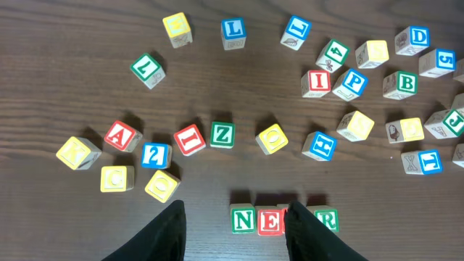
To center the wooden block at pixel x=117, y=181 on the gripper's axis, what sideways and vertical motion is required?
The gripper should go 13.9 centimeters to the left and 10.6 centimeters down.
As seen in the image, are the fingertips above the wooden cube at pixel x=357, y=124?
No.
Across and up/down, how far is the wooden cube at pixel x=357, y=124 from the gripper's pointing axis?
The alignment correction needed for the wooden cube at pixel x=357, y=124 in the gripper's frame is 16.5 centimeters to the right and 5.8 centimeters down.
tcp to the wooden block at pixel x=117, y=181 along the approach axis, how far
15.4 centimeters from the fingertips.
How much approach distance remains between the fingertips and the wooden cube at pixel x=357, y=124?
The wooden cube at pixel x=357, y=124 is 21.6 centimeters ahead.
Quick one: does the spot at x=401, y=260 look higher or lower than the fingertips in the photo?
In the photo, the spot at x=401, y=260 appears lower than the fingertips.
